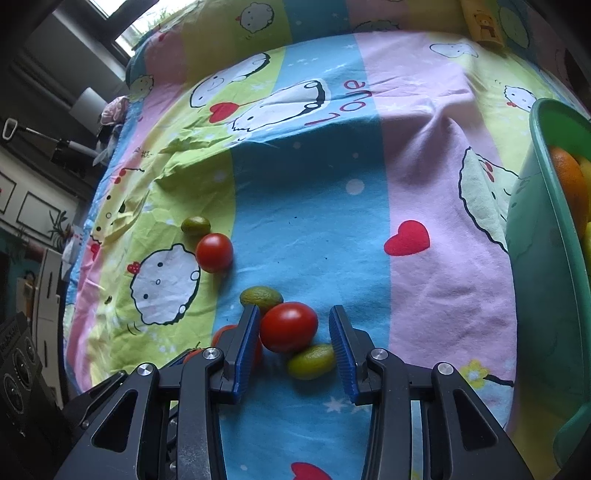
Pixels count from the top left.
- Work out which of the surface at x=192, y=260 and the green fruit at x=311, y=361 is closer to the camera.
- The green fruit at x=311, y=361
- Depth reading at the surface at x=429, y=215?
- ~0.118 m
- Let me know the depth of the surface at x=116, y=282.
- ~0.213 m
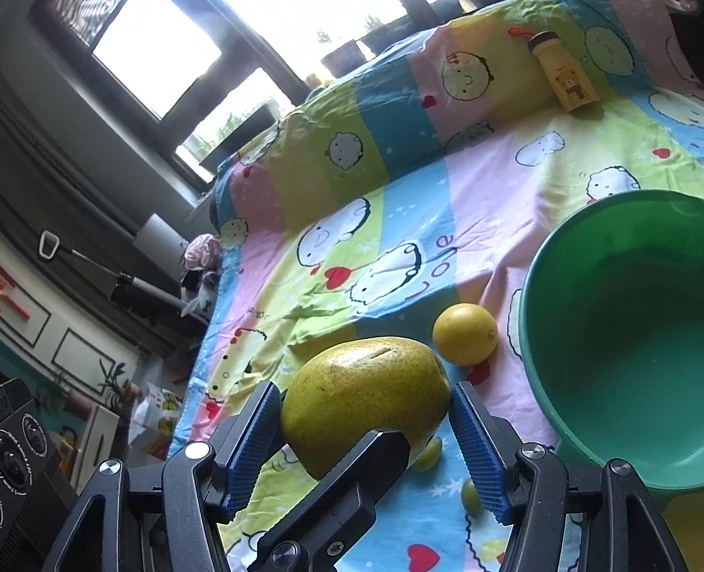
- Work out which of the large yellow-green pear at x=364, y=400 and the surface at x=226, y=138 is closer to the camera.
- The large yellow-green pear at x=364, y=400
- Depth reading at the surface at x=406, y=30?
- ~0.940 m
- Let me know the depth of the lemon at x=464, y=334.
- ~0.240 m
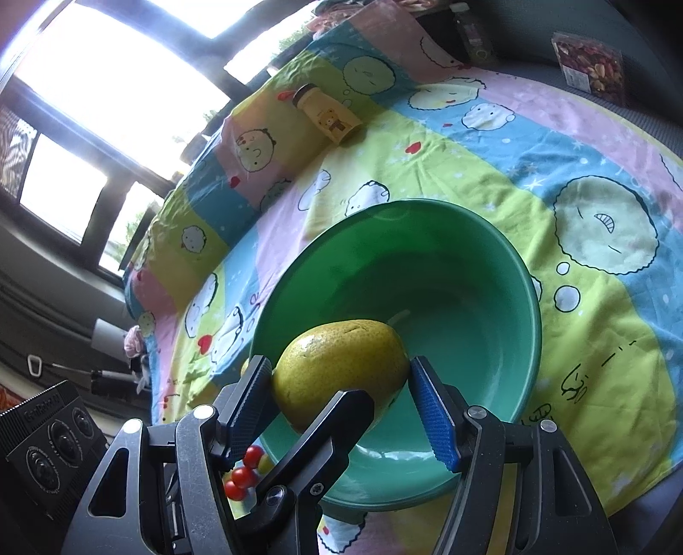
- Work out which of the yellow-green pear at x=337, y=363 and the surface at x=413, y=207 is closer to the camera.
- The yellow-green pear at x=337, y=363
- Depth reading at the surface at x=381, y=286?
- ~0.242 m
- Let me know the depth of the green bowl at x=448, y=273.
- ~0.207 m
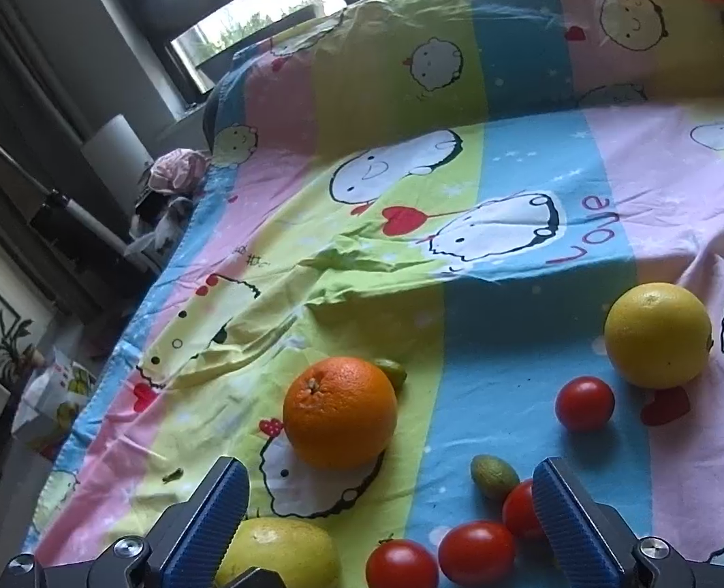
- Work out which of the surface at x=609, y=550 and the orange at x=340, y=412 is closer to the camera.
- The surface at x=609, y=550
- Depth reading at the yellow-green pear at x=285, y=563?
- ~0.152 m
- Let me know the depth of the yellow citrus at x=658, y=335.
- ~0.154 m
